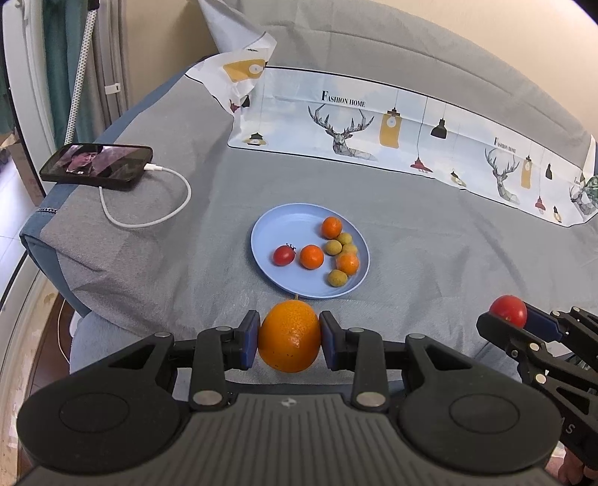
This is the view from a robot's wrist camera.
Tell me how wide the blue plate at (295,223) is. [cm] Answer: 19.5 cm.
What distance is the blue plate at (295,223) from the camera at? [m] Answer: 0.489 m.
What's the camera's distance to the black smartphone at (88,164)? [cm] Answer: 26.4 cm.
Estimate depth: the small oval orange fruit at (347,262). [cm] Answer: 42.4 cm.
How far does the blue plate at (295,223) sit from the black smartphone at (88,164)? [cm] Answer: 34.7 cm.
